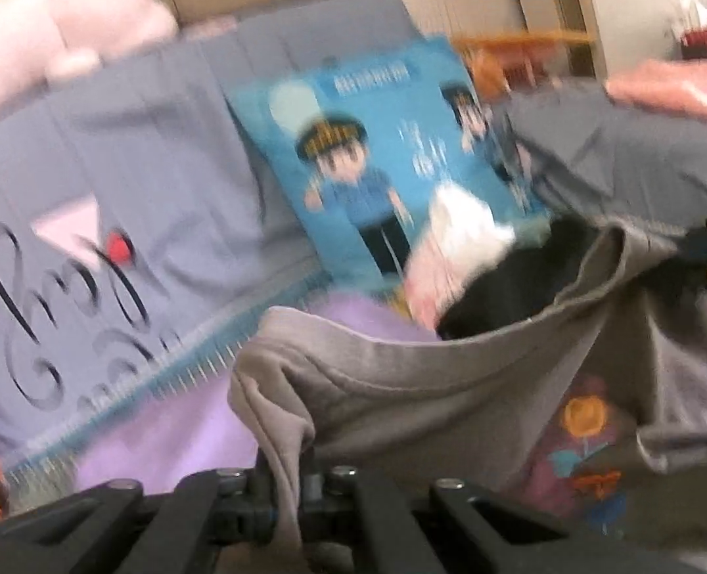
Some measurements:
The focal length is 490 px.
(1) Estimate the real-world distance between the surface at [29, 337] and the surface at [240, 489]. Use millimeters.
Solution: 650 millimeters
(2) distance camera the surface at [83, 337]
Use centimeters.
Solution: 62.0 centimeters
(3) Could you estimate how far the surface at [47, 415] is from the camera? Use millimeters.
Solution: 595 millimeters
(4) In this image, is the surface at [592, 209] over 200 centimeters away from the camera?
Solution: No
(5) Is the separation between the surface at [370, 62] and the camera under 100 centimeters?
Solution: Yes
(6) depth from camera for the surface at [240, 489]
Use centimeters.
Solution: 9.9 centimeters
